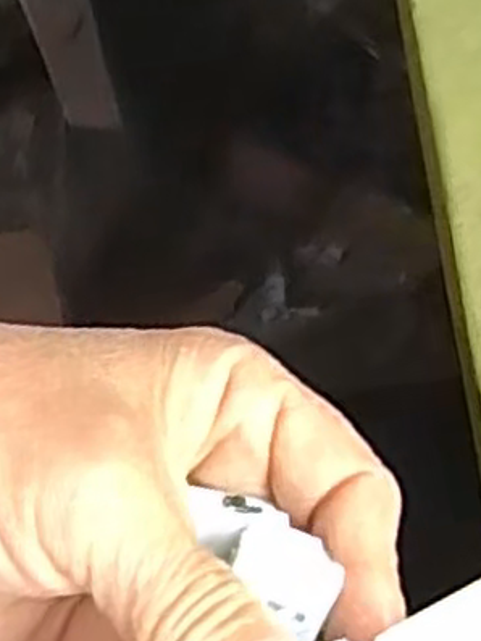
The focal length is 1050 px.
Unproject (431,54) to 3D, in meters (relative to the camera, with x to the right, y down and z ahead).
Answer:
(0.051, -0.071, 0.272)

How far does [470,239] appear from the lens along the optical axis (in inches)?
10.24

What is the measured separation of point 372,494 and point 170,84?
0.744m

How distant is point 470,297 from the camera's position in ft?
0.844

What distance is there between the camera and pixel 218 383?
0.706ft

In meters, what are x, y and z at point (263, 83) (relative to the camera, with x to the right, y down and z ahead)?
(0.020, -0.206, 0.898)

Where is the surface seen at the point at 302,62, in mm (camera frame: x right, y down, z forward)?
(53, -222, 887)

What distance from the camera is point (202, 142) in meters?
0.918

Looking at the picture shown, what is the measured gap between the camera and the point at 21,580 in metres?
0.188

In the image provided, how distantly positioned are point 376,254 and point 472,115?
0.694 metres

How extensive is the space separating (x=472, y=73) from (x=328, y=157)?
2.095 ft

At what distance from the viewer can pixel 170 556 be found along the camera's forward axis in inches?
7.18

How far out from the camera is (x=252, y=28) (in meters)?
0.883

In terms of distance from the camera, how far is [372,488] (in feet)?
0.681

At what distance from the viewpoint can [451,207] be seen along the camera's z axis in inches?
10.36
